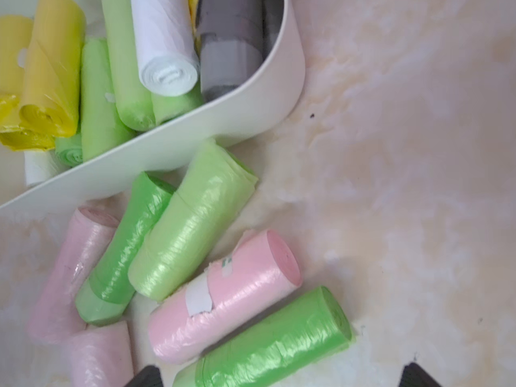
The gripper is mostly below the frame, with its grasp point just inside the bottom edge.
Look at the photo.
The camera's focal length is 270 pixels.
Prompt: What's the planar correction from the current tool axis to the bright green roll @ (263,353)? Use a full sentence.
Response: The sideways and vertical offset from the gripper's axis to the bright green roll @ (263,353) is 1.0 centimeters left and 7.7 centimeters down.

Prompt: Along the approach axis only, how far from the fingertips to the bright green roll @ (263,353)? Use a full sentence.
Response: Only counting the approach direction, the bright green roll @ (263,353) is forward of the fingertip plane by 7.5 centimeters.

